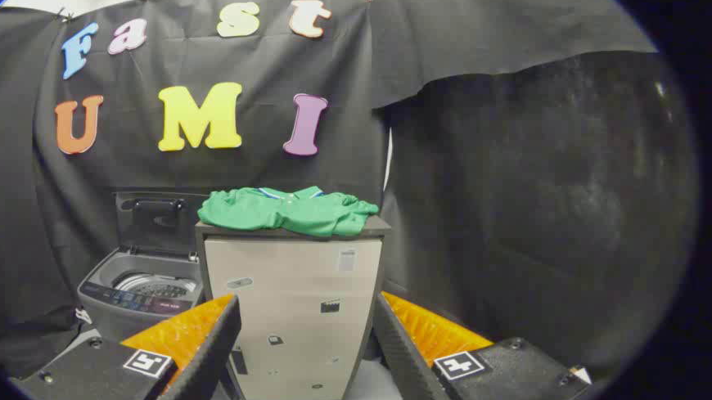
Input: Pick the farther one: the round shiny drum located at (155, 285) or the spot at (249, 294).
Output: The round shiny drum located at (155, 285) is more distant.
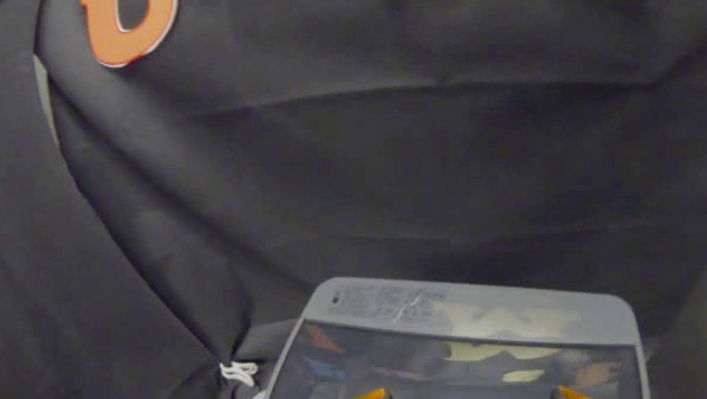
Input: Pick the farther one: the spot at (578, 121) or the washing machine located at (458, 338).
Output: The spot at (578, 121) is more distant.
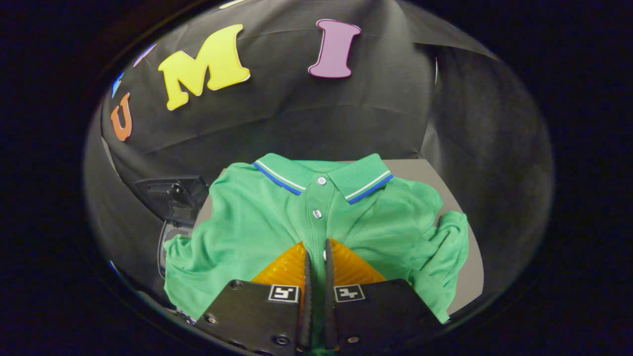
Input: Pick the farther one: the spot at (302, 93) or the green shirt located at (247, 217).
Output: The spot at (302, 93) is more distant.
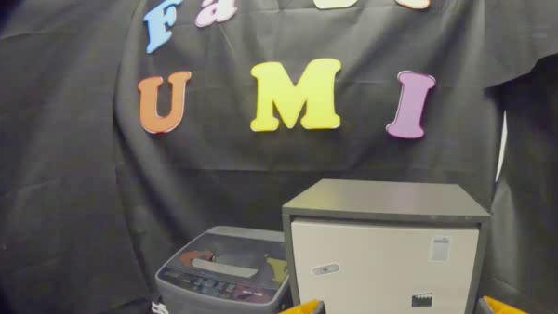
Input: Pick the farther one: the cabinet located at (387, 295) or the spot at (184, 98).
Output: The spot at (184, 98) is more distant.
